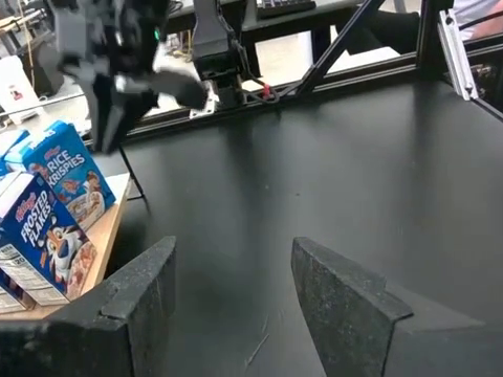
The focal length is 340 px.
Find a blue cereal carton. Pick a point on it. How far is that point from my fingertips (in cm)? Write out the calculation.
Where the fingertips would meet: at (236, 250), depth ≈ 11.0 cm
Blue cereal carton: at (51, 155), depth ≈ 37.9 cm
Ahead = object depth − fingertip depth = 37.9 − 11.0 = 26.9 cm
Right of the fingertips ≈ -18.2 cm
Down from the fingertips ≈ -6.0 cm
Straight-line distance = √(ahead² + right² + down²) = √(26.9² + (-18.2)² + (-6.0)²) = 33.0 cm
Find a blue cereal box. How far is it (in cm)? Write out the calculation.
Position in the image: (21, 226)
Edge pixels: (7, 272), (66, 209)
Size in pixels = √((66 − 7)² + (272 − 209)²) = 86 px
Physical size ≈ 7.9 cm
Distance from the camera = focal length × physical size / size in pixels = 340 × 7.9 / 86 = 31.2 cm
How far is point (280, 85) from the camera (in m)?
0.68
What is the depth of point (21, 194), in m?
0.29
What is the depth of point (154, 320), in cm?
7.6
